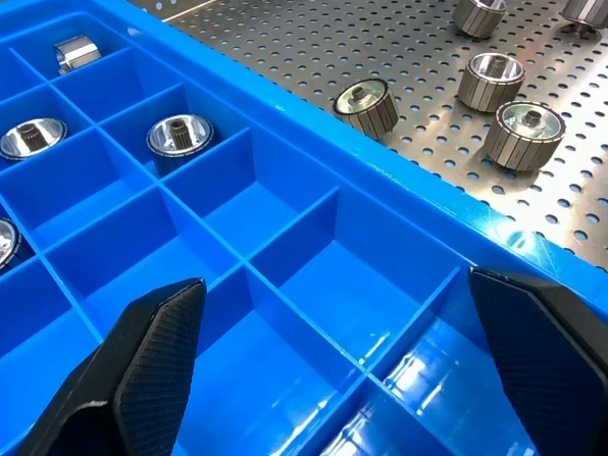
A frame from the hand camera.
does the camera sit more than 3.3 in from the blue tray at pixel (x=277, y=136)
Yes.
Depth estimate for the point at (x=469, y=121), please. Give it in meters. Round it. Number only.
0.30
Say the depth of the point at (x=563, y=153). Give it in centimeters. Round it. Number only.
27
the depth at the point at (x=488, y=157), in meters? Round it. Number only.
0.27
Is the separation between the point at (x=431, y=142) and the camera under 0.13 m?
No.
